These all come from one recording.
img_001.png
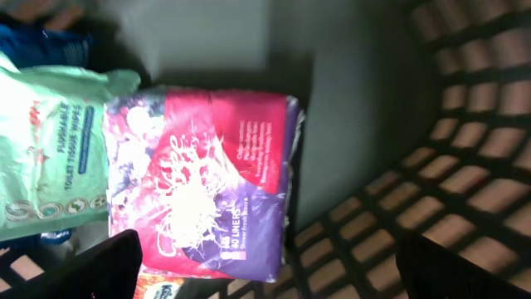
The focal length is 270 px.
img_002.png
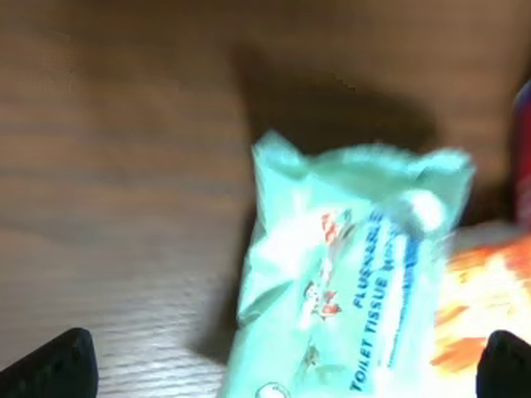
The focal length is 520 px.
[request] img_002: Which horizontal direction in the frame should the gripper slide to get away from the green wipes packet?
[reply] Left
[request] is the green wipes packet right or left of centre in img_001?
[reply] Left
